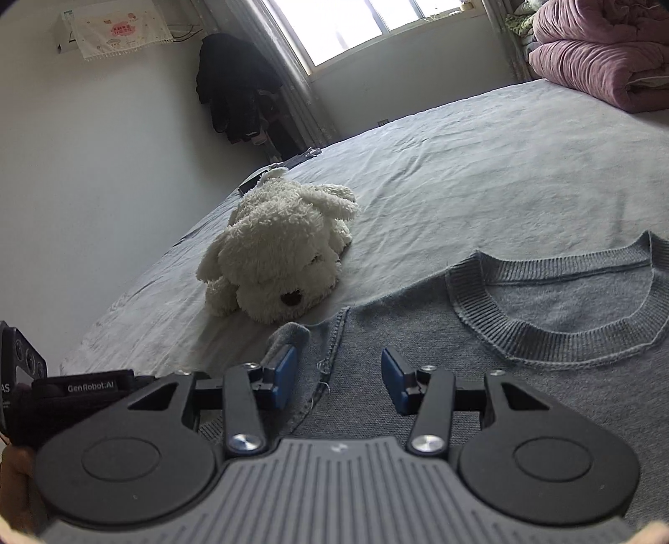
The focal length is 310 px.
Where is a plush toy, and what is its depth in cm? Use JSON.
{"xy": [272, 263], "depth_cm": 27.8}
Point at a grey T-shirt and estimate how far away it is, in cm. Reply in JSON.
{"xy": [579, 327], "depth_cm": 13.9}
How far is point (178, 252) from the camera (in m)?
0.90
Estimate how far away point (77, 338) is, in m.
1.06
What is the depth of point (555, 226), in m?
0.22
